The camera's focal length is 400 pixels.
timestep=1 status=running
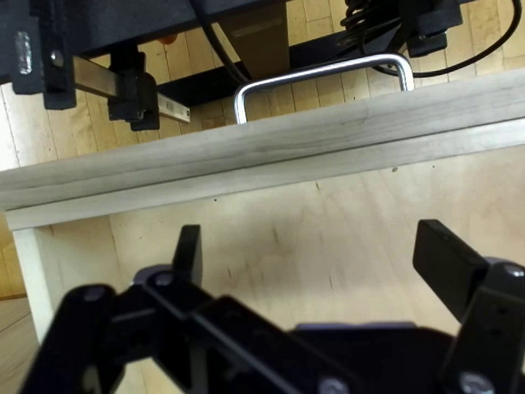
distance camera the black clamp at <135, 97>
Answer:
0.254 m.
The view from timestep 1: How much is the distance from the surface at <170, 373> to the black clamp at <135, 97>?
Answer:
0.191 m.
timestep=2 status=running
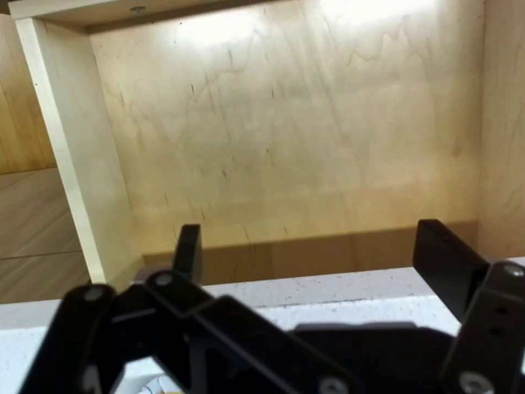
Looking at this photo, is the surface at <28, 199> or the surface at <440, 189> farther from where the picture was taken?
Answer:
The surface at <28, 199>.
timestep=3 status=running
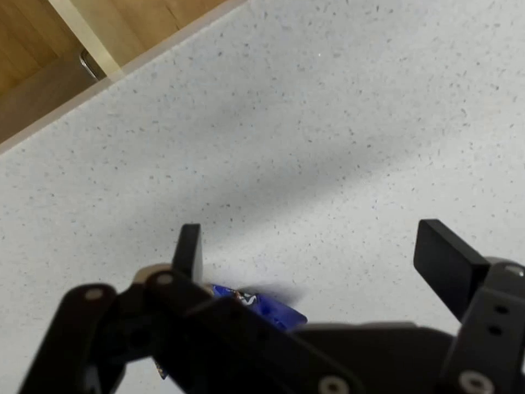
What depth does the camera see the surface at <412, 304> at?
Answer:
0.396 m.
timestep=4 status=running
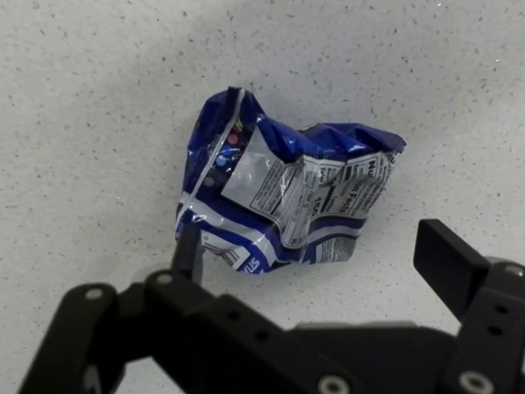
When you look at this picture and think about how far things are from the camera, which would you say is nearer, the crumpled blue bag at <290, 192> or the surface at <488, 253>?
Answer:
The crumpled blue bag at <290, 192>.
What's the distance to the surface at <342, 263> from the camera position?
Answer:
0.305 m.
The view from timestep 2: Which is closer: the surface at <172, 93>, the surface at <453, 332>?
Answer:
The surface at <453, 332>.
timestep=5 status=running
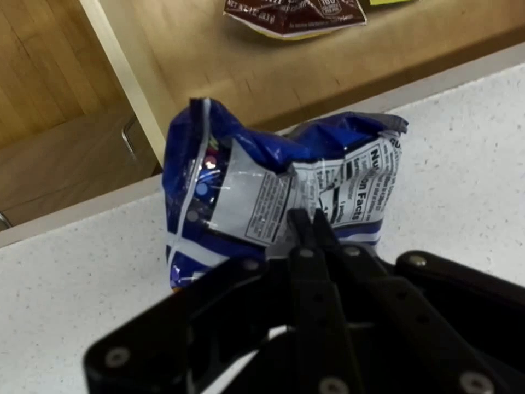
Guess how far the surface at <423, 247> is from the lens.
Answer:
0.294 m.
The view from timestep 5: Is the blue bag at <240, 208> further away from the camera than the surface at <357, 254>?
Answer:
Yes.
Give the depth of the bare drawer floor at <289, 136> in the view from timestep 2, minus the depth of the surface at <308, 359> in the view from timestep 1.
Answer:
0.302 m.
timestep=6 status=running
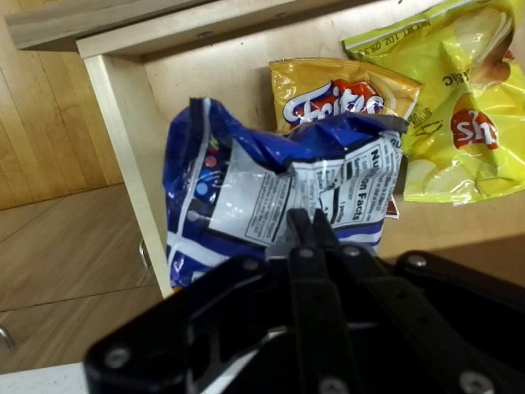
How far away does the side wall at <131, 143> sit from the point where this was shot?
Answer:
0.280 m.
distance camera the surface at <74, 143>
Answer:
1.086 m.
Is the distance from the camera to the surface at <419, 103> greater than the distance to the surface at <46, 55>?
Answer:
No.
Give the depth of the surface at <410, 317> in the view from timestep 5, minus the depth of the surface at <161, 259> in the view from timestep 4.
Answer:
-0.189 m.
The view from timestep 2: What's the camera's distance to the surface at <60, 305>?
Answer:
0.101 m.
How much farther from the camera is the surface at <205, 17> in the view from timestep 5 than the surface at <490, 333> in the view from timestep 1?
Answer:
0.269 m.
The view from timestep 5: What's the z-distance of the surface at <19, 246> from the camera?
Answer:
0.274 m.
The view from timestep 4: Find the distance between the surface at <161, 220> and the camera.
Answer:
0.267 m.
